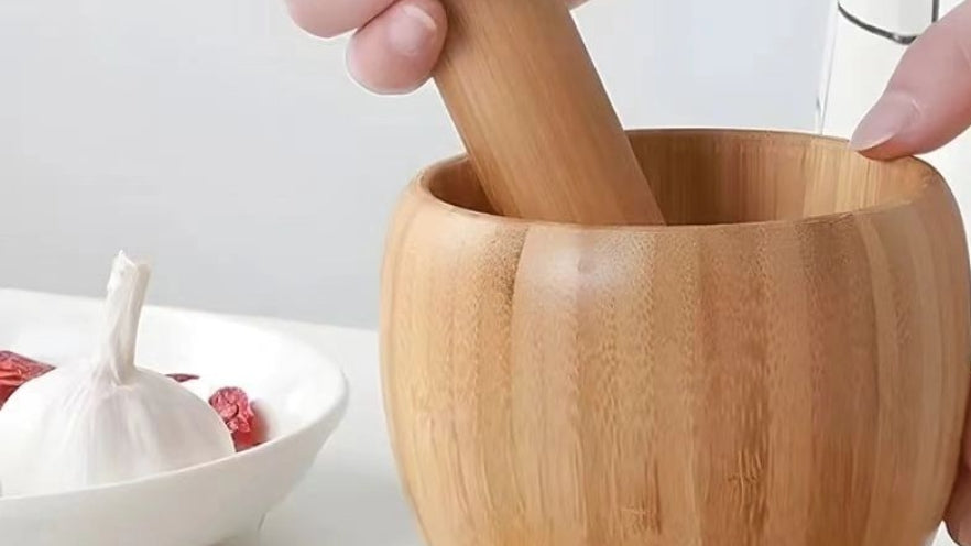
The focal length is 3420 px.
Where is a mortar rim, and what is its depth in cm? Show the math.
Pixel: (826, 140)
Opposite edges: (406, 197), (945, 177)
Span in the image = sqrt((945 - 406)**2 + (197 - 177)**2) = 539 px
Physical span ~ 10.1 cm
Depth = focal length * physical span / span in the image = 3420 * 10.1 / 539 = 64.1 cm
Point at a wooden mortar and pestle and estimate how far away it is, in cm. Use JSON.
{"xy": [652, 385], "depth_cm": 60.0}
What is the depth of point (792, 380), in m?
0.604
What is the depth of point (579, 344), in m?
0.601
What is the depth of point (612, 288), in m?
0.599
